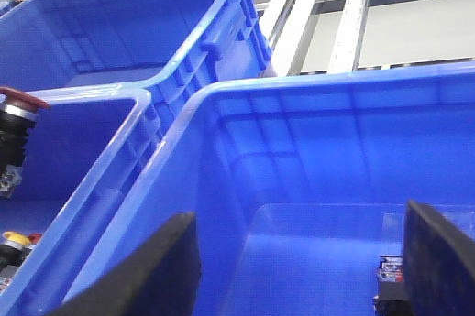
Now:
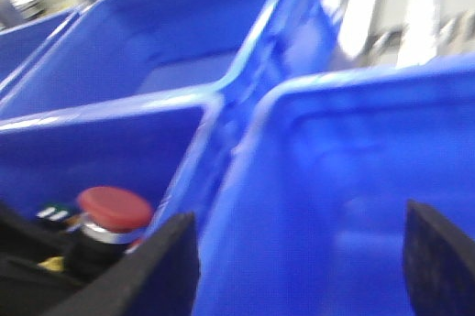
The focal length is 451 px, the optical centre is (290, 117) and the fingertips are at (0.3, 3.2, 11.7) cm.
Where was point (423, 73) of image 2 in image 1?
[338, 81]
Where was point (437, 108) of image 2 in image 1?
[346, 116]
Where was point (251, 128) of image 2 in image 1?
[178, 119]
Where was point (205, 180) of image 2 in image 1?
[125, 168]
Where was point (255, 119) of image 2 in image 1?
[183, 111]
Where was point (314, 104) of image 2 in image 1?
[240, 105]
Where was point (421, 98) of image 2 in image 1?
[334, 105]
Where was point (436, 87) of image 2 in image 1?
[346, 95]
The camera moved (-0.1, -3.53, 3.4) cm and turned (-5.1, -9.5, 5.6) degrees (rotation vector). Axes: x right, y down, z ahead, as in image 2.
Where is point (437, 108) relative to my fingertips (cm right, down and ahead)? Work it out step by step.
Match in image 1: (346, 116)
Lens distortion: small
With the camera's turn undone = (346, 116) rotated by (5.1, 9.5, -5.6) degrees = (422, 66)
Parallax in y = 66 − 108 = -42 px
Pixels from centre = 66 − 117 = -51 px
Depth = (focal length × move down − pixels from centre × move ahead) / parallax = (451 × (-3.53) − (-51) × 3.4) / (-42) = (-1592.03 − (-173.4)) / (-42) = -1418.63 / (-42) = 33.8 cm
Right of the camera = (x − centre x) × depth / focal length = (437 − 290) × 33.8 / 451 = 11.0 cm
Down from the camera = (y − centre y) × depth / focal length = (108 − 117) × 33.8 / 451 = -0.7 cm
Offset = (right, down, depth) − fingertips = (11.0, -0.7, 33.8) − (0.3, 3.2, 11.7) = (10.7, -3.9, 22.1) cm
If I closed now, would that point be between the fingertips? no
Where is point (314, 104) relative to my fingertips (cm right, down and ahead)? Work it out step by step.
Match in image 1: (240, 105)
Lens distortion: small
With the camera's turn undone = (240, 105) rotated by (5.1, 9.5, -5.6) degrees = (312, 66)
Parallax in y = 66 − 104 = -38 px
Pixels from centre = 66 − 117 = -51 px
Depth = (focal length × move down − pixels from centre × move ahead) / parallax = (451 × (-3.53) − (-51) × 3.4) / (-38) = (-1592.03 − (-173.4)) / (-38) = -1418.63 / (-38) = 37.3 cm
Right of the camera = (x − centre x) × depth / focal length = (314 − 290) × 37.3 / 451 = 2.0 cm
Down from the camera = (y − centre y) × depth / focal length = (104 − 117) × 37.3 / 451 = -1.1 cm
Offset = (right, down, depth) − fingertips = (2.0, -1.1, 37.3) − (0.3, 3.2, 11.7) = (1.7, -4.3, 25.6) cm
If I closed now, would that point be between the fingertips? no
